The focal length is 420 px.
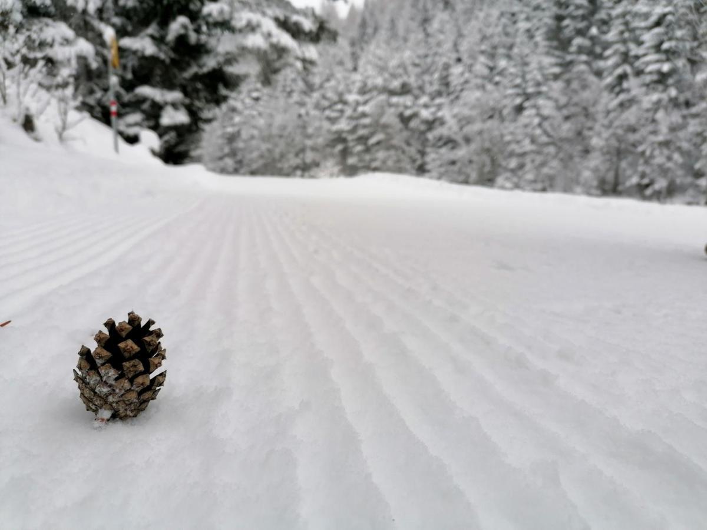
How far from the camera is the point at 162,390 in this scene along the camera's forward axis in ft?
4.34

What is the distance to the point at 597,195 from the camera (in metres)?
24.0

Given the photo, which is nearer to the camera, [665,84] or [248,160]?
[665,84]

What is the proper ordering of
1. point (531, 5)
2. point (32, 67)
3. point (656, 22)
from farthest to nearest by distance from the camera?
point (531, 5) → point (656, 22) → point (32, 67)

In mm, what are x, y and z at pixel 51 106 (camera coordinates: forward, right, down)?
(9227, -6630, -3487)

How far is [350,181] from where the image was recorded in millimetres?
20484

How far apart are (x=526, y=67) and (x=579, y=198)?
66.4 feet

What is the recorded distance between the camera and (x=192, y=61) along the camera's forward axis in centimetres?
1353

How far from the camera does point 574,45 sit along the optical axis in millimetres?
26250

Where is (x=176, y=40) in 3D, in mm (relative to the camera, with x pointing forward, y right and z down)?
(12883, -5428, -6891)

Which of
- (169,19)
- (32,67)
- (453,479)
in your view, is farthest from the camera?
(169,19)

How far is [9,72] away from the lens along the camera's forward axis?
7316 millimetres

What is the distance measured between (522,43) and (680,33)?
406 inches

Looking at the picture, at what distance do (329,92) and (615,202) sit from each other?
32764mm

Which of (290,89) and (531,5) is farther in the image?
(290,89)

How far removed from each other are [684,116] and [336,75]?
26327 mm

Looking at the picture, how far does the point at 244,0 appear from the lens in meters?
12.2

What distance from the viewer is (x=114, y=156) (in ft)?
33.7

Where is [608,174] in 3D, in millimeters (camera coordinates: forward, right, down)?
(24312, 14744, -5267)

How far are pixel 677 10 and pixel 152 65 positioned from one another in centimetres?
1363

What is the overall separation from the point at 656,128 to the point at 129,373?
1041 inches

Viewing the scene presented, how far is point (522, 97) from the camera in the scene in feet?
87.1

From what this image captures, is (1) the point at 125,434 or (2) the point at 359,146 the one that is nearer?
(1) the point at 125,434
